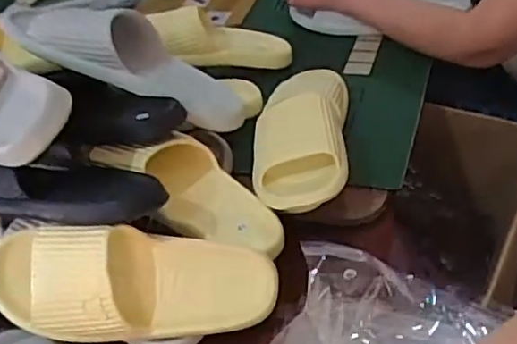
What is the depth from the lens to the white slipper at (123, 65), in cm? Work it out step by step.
Opposite edges: (6, 10), (247, 116)
Physical span parallel to the image plane ≈ 30.2 cm
Span in pixels = √((247 − 6)² + (116 − 10)²) = 263 px
Focal length ≈ 620 px
Distance from the camera = focal length × physical span ÷ span in pixels = 620 × 30.2 ÷ 263 = 71.2 cm
